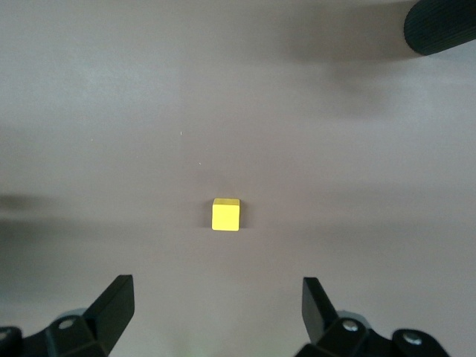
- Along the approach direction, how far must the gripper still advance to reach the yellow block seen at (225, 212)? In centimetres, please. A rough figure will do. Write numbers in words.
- thirty-six centimetres
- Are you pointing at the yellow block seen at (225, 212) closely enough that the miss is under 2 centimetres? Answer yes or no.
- no
